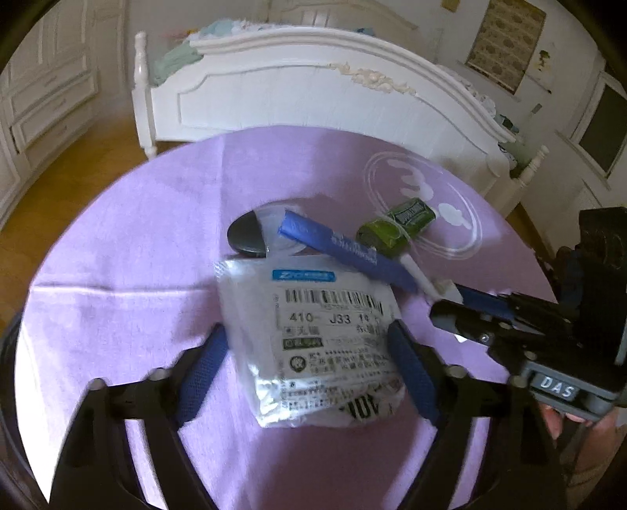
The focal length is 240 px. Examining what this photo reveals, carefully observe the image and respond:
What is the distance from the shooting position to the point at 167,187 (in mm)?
160

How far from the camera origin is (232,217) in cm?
15.9

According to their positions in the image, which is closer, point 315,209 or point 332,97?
point 315,209

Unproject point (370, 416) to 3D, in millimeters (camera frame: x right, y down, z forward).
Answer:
(30, 73, 95)

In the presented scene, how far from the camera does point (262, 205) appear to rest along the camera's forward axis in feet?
0.563

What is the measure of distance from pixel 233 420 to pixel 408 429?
9.5 centimetres

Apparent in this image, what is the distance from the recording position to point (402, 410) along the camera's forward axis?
11.0 cm

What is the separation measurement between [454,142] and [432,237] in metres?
0.942

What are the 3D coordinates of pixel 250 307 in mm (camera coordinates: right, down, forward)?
(-27, 21, 110)

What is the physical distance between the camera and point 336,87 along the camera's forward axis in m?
0.709

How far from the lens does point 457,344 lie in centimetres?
14.3

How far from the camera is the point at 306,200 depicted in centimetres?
18.5

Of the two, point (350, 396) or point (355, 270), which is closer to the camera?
point (350, 396)

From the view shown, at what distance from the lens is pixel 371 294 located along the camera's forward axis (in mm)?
129

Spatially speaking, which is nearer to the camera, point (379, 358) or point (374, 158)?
point (379, 358)

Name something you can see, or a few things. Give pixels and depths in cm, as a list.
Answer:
- table (118, 243): 12.4 cm

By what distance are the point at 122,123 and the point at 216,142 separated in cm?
200.0

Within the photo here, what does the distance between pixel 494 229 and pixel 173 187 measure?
1.130 feet
